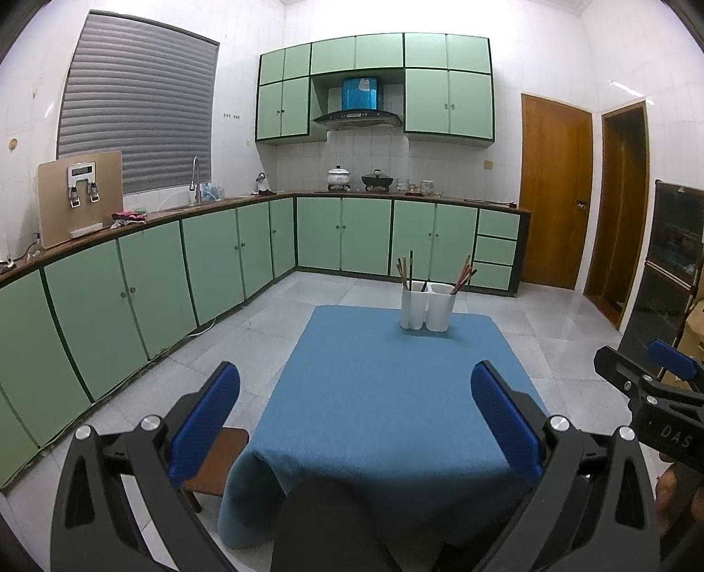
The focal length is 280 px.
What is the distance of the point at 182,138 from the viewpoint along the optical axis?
5.604 feet

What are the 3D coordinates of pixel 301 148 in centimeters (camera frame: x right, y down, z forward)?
(-57.9, -157.7, 291.9)

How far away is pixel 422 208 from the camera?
7.416 feet

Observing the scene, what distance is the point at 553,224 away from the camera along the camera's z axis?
2.371 m

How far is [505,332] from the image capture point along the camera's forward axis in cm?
171.0

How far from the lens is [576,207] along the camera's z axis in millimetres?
2210

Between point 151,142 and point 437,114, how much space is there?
227.0 cm

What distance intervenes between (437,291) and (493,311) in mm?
1540

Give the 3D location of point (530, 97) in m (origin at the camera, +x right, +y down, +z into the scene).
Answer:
(1.822, -1.942, 1.956)

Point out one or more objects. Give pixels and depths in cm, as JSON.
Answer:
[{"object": "blue cloth", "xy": [391, 400], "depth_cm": 52.4}, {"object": "white two-compartment utensil holder", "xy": [426, 308], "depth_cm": 76.3}, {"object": "brown stool", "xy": [219, 464], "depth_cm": 61.4}]

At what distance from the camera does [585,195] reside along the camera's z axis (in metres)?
2.117

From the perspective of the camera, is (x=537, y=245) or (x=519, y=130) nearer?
(x=519, y=130)

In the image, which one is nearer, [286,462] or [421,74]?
[286,462]

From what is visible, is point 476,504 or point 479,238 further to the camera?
point 479,238

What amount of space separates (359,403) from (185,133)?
90.91 inches

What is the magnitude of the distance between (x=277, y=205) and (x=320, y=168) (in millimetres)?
925

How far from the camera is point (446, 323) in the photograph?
0.767m

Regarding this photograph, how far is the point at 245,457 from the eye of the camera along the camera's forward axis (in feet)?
1.309
